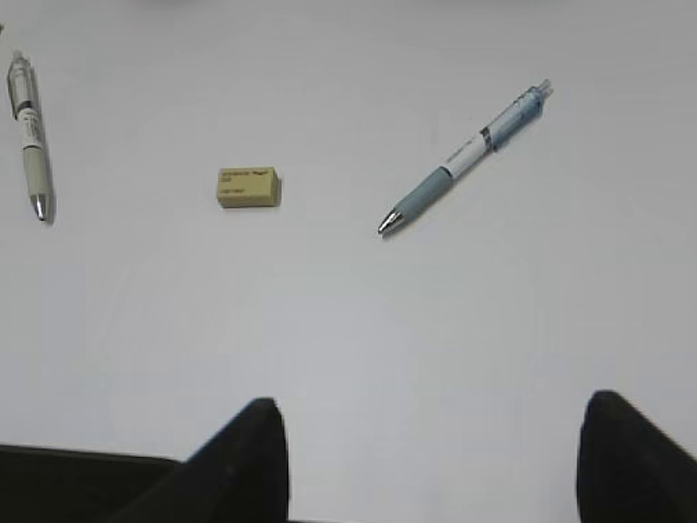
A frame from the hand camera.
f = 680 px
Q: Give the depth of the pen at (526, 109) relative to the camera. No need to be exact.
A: 41 centimeters.
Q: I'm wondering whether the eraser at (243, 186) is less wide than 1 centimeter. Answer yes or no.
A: No.
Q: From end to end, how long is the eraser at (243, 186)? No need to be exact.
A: 3 centimeters.
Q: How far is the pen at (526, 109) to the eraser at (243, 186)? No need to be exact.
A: 17 centimeters.
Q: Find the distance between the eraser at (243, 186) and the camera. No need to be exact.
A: 39 centimeters.
